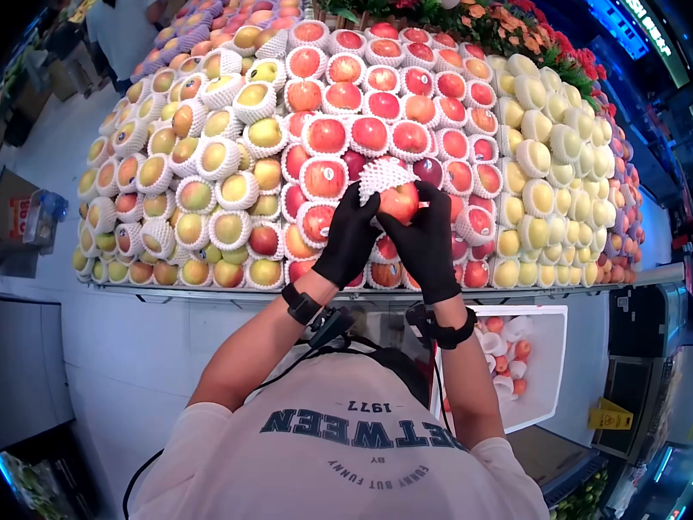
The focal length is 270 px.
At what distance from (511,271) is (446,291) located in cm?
41.8

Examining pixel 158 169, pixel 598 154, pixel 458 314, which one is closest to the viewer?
pixel 458 314

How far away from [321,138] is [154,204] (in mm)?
387

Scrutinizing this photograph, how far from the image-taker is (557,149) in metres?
0.462

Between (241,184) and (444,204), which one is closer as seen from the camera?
(444,204)

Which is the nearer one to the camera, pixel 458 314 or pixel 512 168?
pixel 458 314

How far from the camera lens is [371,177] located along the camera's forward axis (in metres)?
0.362

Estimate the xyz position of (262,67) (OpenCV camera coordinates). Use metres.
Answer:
(-0.177, -0.402, 0.431)

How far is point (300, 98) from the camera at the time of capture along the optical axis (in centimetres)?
46.8

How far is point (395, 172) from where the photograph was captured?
0.358 metres

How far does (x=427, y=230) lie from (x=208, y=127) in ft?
1.520

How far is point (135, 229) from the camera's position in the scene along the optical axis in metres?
0.469

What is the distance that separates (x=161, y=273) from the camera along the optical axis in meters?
0.538

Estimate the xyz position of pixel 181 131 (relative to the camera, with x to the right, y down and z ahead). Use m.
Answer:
(-0.341, -0.269, 0.432)

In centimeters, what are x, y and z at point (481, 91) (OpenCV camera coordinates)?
(34.0, -43.7, 52.2)

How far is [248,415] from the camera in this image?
25.7 centimetres

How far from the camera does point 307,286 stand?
349 millimetres

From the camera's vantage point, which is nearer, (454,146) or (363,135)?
(363,135)

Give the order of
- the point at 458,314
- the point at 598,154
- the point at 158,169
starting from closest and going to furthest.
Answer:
the point at 458,314, the point at 158,169, the point at 598,154

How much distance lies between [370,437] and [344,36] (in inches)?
29.01

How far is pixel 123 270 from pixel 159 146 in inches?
14.09

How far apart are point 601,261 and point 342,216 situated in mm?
1036

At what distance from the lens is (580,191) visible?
544 millimetres
